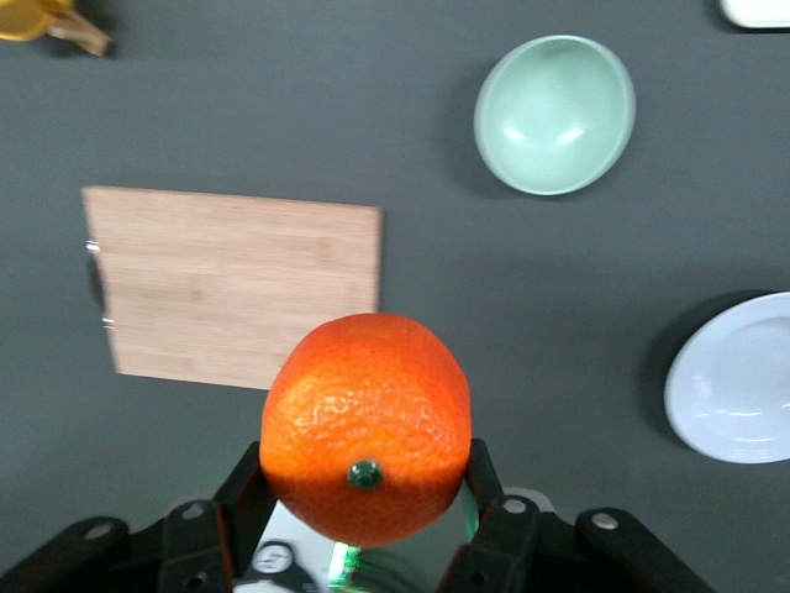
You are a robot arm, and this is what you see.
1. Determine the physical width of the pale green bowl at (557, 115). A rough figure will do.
14cm
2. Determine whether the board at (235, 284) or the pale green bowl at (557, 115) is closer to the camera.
The pale green bowl
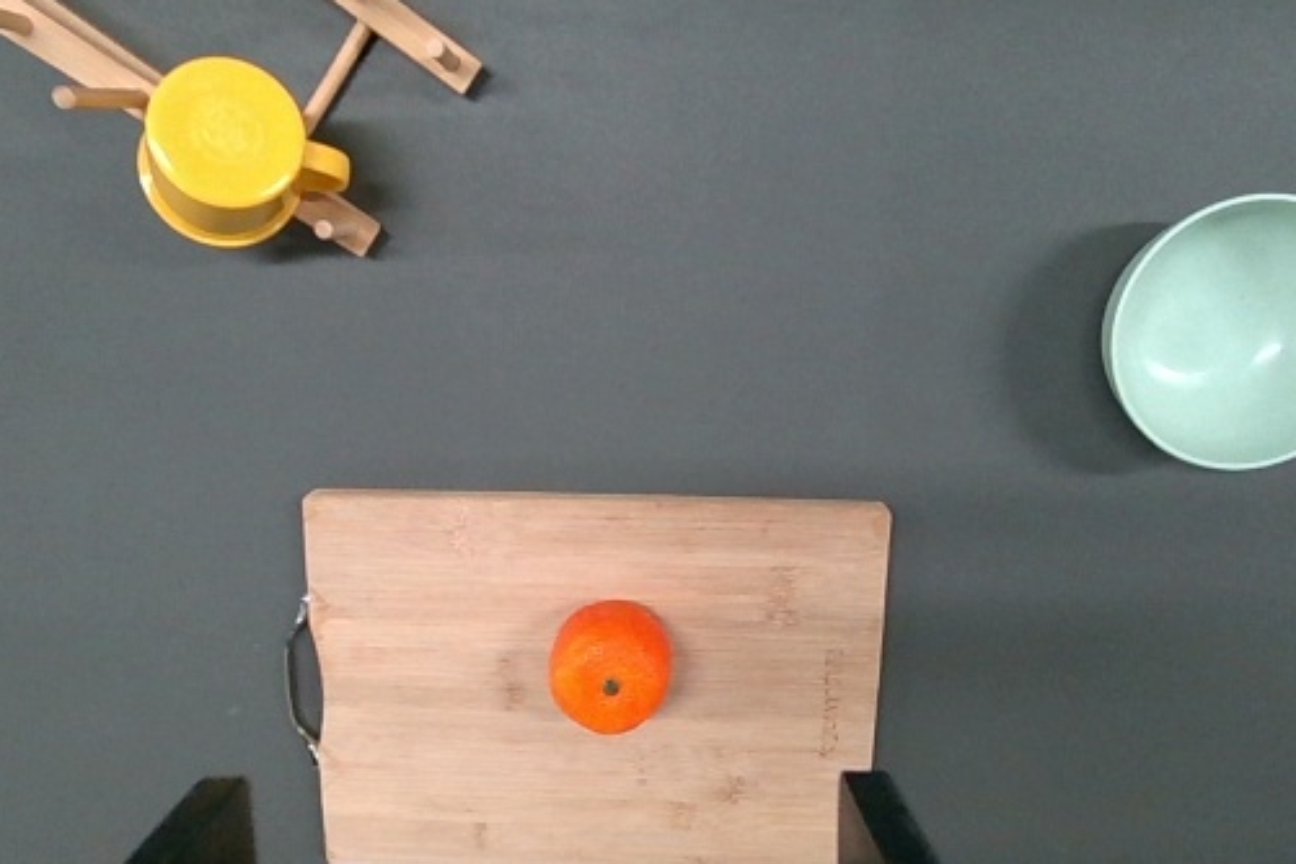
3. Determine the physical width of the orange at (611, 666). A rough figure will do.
6cm
